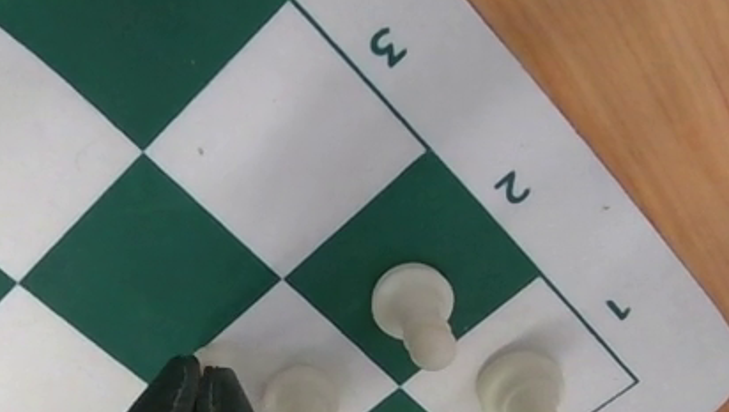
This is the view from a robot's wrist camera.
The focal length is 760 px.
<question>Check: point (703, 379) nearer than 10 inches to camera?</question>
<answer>Yep</answer>
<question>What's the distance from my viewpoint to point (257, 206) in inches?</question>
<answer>5.6</answer>
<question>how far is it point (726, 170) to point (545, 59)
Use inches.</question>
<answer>1.8</answer>
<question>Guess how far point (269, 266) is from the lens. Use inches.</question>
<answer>5.8</answer>
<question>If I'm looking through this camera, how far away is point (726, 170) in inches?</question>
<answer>6.3</answer>
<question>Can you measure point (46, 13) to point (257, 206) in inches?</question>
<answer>2.0</answer>
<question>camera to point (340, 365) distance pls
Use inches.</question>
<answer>6.3</answer>
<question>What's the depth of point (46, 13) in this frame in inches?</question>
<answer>4.9</answer>
